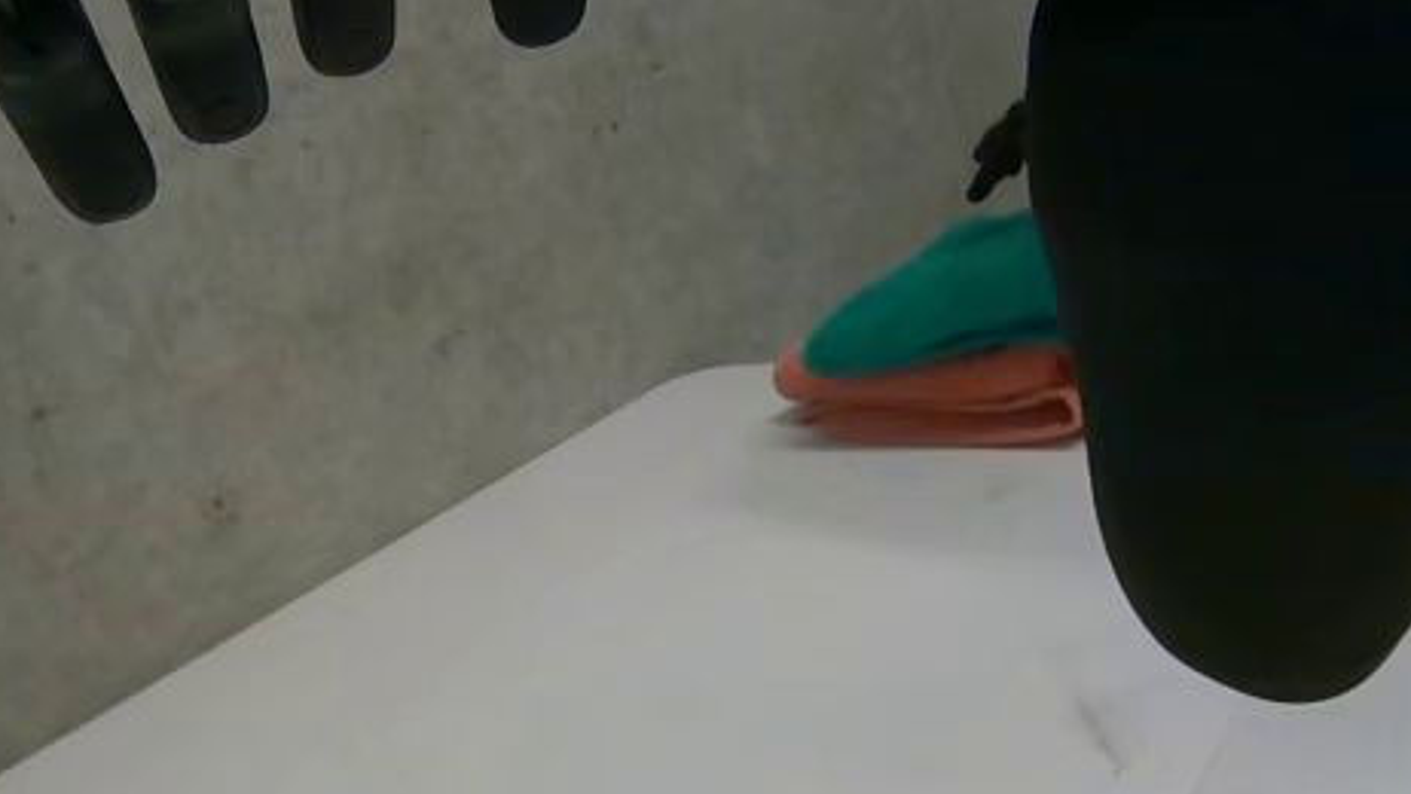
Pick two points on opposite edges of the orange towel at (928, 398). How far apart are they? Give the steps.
True size ≈ 4.4 cm
Edges: (928, 367), (928, 444)
Size in pixels = 444 - 367 = 77 px
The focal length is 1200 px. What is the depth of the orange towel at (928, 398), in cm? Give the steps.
Depth = focal length * true size / size in pixels = 1200 * 4.4 / 77 = 68.6 cm
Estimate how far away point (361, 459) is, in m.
0.798
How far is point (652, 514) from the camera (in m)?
0.714
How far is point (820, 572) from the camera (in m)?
0.568
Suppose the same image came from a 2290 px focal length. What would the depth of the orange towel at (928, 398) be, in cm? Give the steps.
Depth = focal length * true size / size in pixels = 2290 * 4.4 / 77 = 130.9 cm
